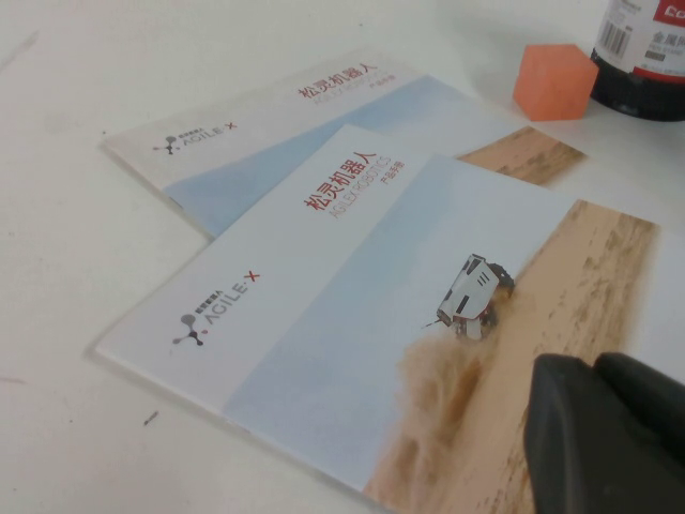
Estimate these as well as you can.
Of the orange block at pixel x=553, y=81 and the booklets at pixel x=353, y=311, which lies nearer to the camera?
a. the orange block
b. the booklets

b

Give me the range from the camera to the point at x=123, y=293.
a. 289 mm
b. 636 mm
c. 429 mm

a

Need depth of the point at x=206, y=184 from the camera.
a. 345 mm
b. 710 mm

a

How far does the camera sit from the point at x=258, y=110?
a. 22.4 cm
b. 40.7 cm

b

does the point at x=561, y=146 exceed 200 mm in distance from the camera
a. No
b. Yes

b

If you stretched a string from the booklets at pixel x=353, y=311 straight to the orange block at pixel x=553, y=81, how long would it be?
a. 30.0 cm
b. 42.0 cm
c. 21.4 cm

c

